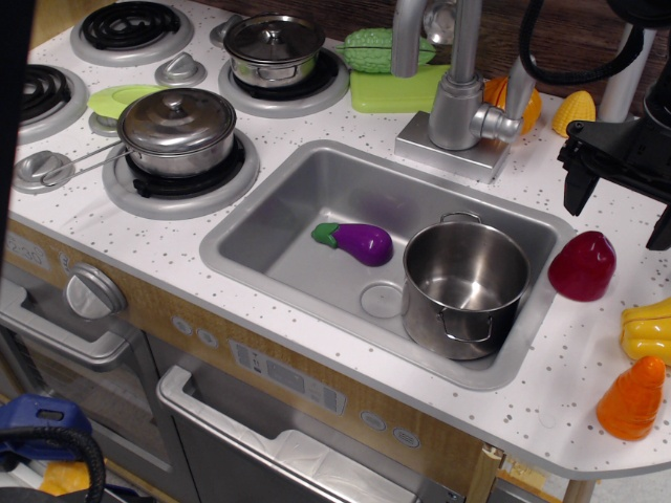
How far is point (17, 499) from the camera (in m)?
0.256
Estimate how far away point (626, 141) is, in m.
0.380
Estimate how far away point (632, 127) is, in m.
0.386
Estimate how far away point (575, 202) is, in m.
0.421
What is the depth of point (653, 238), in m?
0.414
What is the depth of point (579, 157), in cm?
39.4
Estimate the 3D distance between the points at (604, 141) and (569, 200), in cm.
5.2
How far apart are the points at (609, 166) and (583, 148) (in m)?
0.020
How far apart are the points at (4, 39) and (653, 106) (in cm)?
32.0
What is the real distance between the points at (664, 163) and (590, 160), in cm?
4.4
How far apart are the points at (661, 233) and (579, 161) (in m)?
0.069
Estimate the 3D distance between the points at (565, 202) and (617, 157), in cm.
5.7
